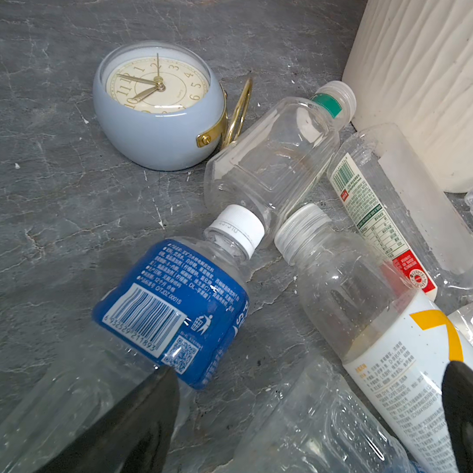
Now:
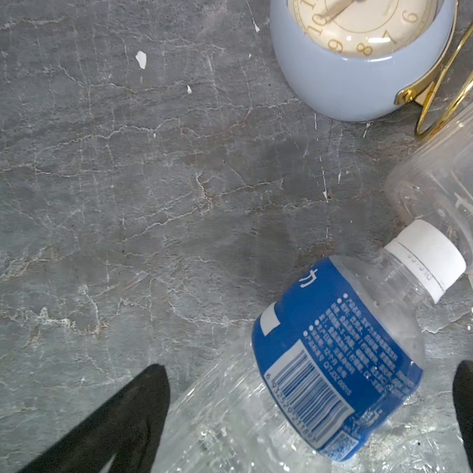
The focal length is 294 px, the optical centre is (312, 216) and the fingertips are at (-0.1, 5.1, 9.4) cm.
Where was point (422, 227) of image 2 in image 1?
[229, 207]
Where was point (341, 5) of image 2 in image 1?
[147, 93]
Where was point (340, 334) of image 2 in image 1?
[167, 265]
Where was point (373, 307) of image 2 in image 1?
[192, 245]
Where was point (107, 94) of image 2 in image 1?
out of view
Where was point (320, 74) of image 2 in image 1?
[136, 129]
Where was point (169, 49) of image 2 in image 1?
out of view
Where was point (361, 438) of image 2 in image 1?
[200, 347]
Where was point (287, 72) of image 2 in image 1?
[113, 139]
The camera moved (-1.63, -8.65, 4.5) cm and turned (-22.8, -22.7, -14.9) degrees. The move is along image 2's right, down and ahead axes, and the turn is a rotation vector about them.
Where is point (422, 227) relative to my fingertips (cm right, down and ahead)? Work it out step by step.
Same point in image 1: (229, 207)
Lens distortion: small
With the camera's turn undone = (229, 207) rotated by (22.8, 22.7, 14.9) degrees = (368, 76)
Disparity in y = 76 − 227 = -151 px
Pixels from centre = 76 − 216 = -140 px
Depth = (focal length × move down − pixels from centre × move ahead) ÷ disparity = (294 × (-8.65) − (-140) × 4.5) ÷ (-151) = (-2543.1 − (-630)) ÷ (-151) = -1913.1 ÷ (-151) = 12.7 cm
Right of the camera = (x − centre x) × depth ÷ focal length = (422 − 312) × 12.7 ÷ 294 = 4.8 cm
Down from the camera = (y − centre y) × depth ÷ focal length = (227 − 216) × 12.7 ÷ 294 = 0.5 cm
From the fingertips = (right, down, depth) − fingertips = (4.8, 0.5, 12.7) − (-0.1, 5.1, 9.4) = (4.9, -4.6, 3.3) cm
Is that point where the fingertips would close? no
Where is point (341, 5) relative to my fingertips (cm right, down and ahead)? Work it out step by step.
Same point in image 1: (147, 93)
Lens distortion: small
With the camera's turn undone = (147, 93) rotated by (22.8, 22.7, 14.9) degrees = (309, -87)
Disparity in y = -87 − 5 = -92 px
Pixels from centre = -87 − 216 = -303 px
Depth = (focal length × move down − pixels from centre × move ahead) ÷ disparity = (294 × (-8.65) − (-303) × 4.5) ÷ (-92) = (-2543.1 − (-1363.5)) ÷ (-92) = -1179.6 ÷ (-92) = 12.8 cm
Right of the camera ≈ 1.3 cm
Down from the camera ≈ -8.6 cm
From the fingertips = (right, down, depth) − fingertips = (1.3, -8.6, 12.8) − (-0.1, 5.1, 9.4) = (1.4, -13.7, 3.4) cm
Is that point where the fingertips would close? no
